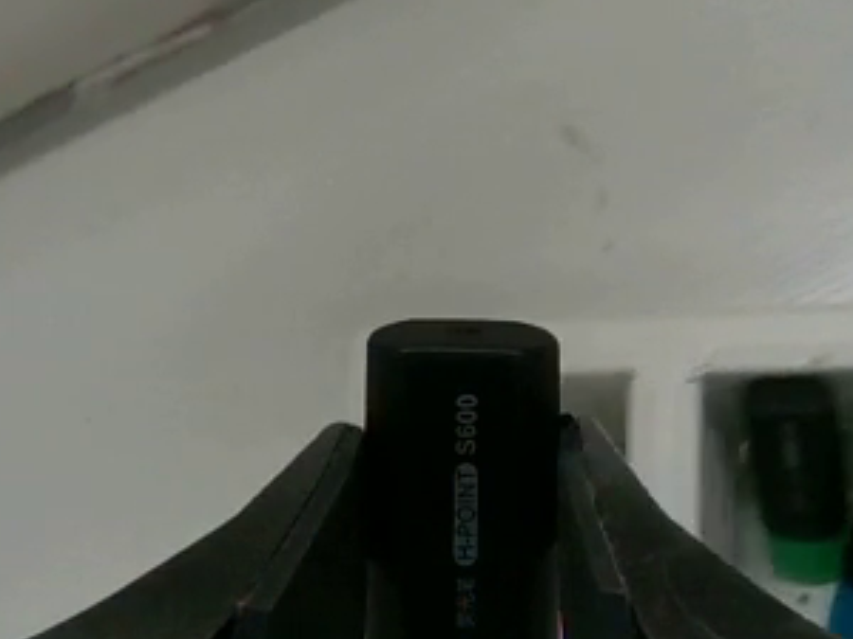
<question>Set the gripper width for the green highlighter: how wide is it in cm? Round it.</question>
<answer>2 cm</answer>
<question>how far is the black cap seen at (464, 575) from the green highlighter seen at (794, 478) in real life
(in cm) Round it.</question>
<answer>18 cm</answer>
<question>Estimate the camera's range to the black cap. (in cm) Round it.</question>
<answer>14 cm</answer>
